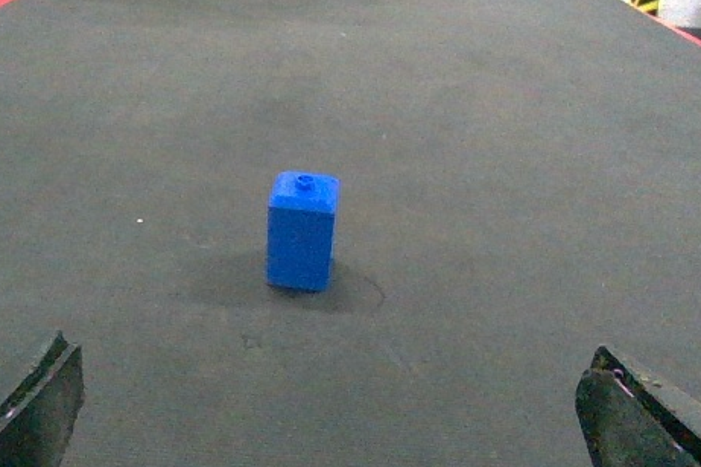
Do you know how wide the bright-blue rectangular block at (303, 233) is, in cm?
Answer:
4.4 cm
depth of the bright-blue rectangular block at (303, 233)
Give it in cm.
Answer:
41.3 cm
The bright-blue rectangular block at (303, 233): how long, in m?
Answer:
0.085 m
